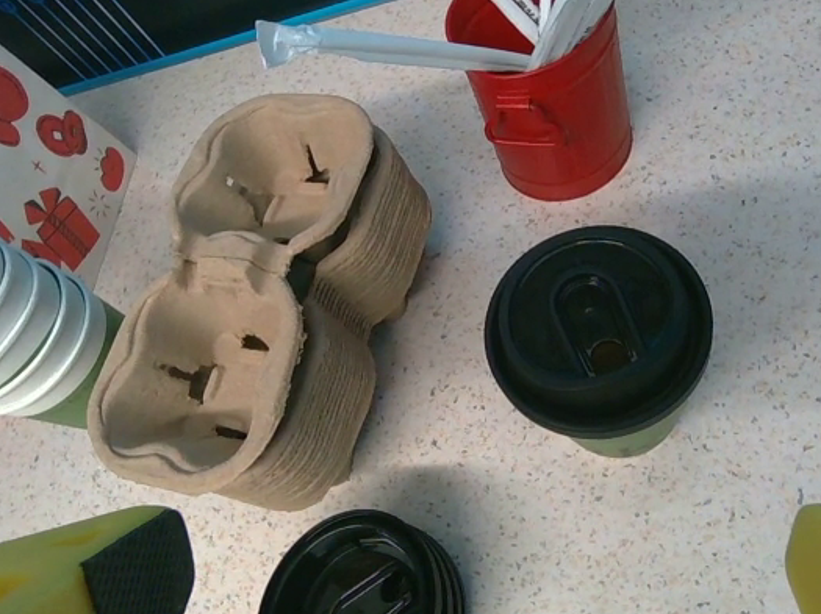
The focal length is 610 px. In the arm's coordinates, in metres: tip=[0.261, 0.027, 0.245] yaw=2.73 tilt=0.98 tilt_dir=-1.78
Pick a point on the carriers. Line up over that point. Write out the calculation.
Carriers: at (269, 303)
Going straight down, the gripper lands at: (628, 604)
Gap right in the image ≈ -0.142 m
Gap up in the image ≈ 0.127 m
Image right, in the arm's axes = (cos(yaw), sin(yaw)) = (cos(2.73), sin(2.73)) = (-0.916, 0.400)
Image up, in the arm's axes = (-sin(yaw), cos(yaw)) = (-0.400, -0.916)
Move = gap right · image right + gap up · image up = -0.142 · (-0.916, 0.400) + 0.127 · (-0.400, -0.916) = (0.079, -0.173) m
Goal = tip + move = (0.261, 0.027) + (0.079, -0.173) = (0.340, -0.146) m
Distance to move = √(0.079² + (-0.173)²) = 0.190 m
Lined up already (within 0.02 m)? 0.190 ≥ 0.02, so no
